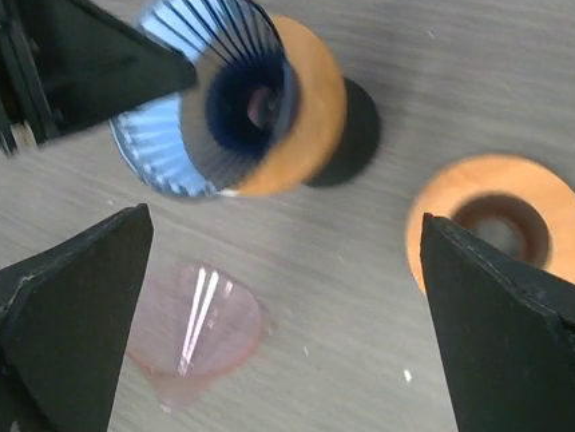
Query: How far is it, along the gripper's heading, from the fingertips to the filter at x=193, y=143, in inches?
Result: Approx. 3.8 in
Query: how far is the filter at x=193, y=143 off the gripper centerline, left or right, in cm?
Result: Left: 4.8 cm
